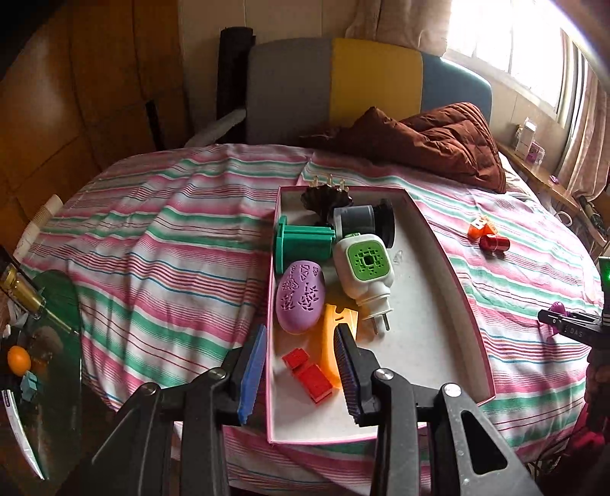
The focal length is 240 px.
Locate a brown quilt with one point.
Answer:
[431, 141]

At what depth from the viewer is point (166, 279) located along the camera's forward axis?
0.249 meters

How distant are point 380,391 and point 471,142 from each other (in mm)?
680

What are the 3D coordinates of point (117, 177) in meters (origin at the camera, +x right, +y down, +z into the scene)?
(-0.515, -0.248, 0.476)

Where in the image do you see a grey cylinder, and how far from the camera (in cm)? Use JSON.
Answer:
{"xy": [358, 221], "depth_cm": 24.3}

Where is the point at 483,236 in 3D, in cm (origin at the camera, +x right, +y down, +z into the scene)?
(28.7, -4.6, 28.3)

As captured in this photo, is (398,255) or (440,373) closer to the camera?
(440,373)

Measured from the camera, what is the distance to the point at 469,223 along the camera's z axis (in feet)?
1.069

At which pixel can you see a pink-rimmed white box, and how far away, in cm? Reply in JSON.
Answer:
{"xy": [439, 298], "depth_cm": 22.4}

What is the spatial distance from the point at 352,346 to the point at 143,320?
22.3 centimetres

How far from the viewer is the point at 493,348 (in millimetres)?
179

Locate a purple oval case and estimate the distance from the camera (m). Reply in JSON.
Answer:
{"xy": [300, 301], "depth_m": 0.193}

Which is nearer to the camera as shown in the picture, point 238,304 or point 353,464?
point 353,464

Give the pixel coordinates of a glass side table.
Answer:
(46, 343)

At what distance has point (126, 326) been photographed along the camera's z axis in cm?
20.4

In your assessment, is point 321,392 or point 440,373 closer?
point 321,392

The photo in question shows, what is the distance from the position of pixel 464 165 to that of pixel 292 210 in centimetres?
41.4

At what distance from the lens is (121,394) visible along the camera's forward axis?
0.510 feet

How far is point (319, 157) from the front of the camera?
1.443 feet

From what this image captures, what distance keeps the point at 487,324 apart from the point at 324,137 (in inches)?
17.82

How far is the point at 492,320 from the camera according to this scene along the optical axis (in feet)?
0.675

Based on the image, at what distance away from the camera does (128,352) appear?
177 mm
